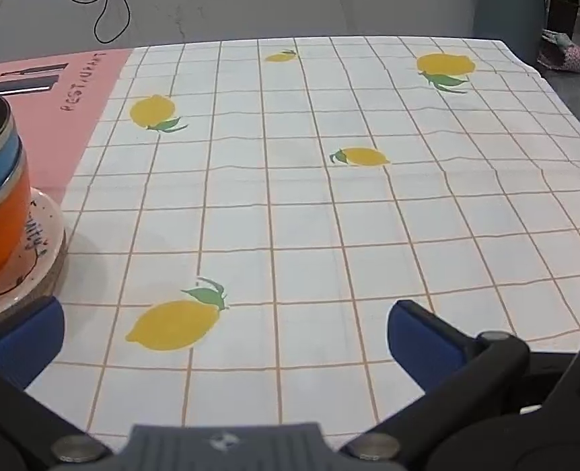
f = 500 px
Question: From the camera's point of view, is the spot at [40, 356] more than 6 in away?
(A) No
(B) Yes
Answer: (A)

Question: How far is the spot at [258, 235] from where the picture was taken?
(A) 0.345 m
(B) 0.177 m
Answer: (A)

